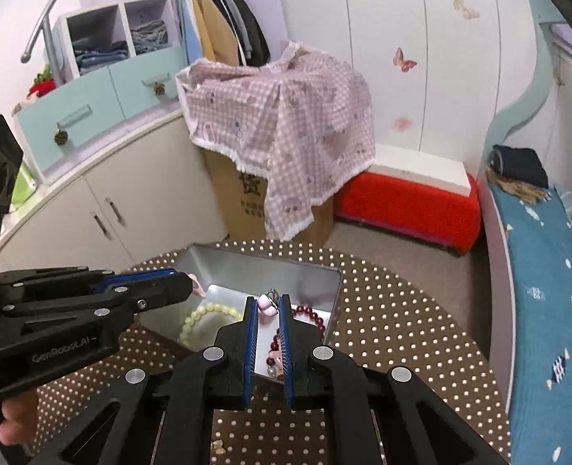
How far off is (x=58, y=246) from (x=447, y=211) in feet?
5.078

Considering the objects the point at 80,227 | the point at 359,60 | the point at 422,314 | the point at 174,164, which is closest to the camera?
the point at 422,314

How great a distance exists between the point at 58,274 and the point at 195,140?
0.875 metres

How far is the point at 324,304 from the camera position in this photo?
221 millimetres

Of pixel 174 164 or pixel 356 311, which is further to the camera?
pixel 174 164

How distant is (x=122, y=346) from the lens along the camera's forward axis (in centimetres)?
21.4

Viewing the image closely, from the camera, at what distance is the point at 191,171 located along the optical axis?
0.982m

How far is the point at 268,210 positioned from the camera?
0.783m

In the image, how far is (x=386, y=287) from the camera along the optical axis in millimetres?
247

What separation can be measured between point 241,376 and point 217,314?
181 millimetres

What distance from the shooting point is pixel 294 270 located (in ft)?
0.665

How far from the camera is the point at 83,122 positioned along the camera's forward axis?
584 mm

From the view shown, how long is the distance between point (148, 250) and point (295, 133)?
2.293 feet

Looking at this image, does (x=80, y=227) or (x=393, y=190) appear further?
(x=393, y=190)

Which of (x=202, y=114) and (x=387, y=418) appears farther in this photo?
(x=202, y=114)

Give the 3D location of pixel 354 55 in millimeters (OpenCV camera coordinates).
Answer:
(382, -942, 1055)

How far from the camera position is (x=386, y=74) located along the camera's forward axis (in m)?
1.055

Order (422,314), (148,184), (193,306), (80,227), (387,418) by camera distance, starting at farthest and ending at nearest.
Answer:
(148,184)
(80,227)
(193,306)
(422,314)
(387,418)

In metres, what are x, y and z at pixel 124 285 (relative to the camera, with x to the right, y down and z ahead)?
(-0.083, 0.027, 0.108)

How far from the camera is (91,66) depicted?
52.8cm

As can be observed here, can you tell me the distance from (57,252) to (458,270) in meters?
1.697

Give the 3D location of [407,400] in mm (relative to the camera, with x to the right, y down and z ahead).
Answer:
(35, 46, 52)

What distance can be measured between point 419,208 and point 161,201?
1140mm
